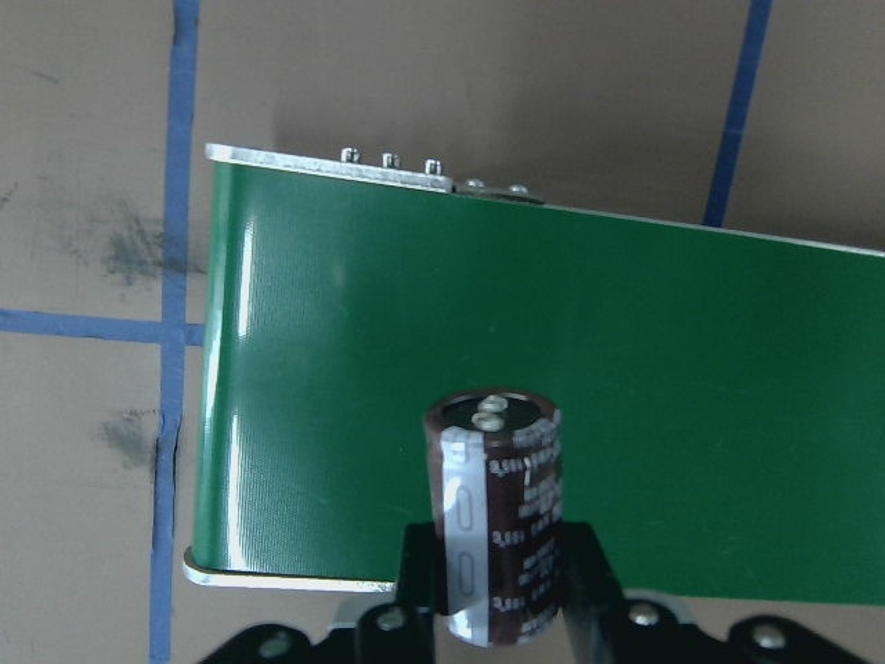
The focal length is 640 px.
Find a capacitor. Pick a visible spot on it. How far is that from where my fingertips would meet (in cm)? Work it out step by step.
Where the fingertips would meet: at (495, 564), depth ~ 16.0 cm
Capacitor: at (492, 439), depth ~ 13.0 cm
Ahead = object depth - fingertip depth = 13.0 - 16.0 = -3.0 cm
Right of the fingertips ~ -0.3 cm
Down from the fingertips ~ -3.7 cm
Total distance = sqrt(ahead**2 + right**2 + down**2) = sqrt((-3.0)**2 + (-0.3)**2 + (-3.7)**2) = 4.8 cm
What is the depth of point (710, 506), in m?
0.26
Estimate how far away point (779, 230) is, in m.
0.31
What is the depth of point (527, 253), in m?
0.23
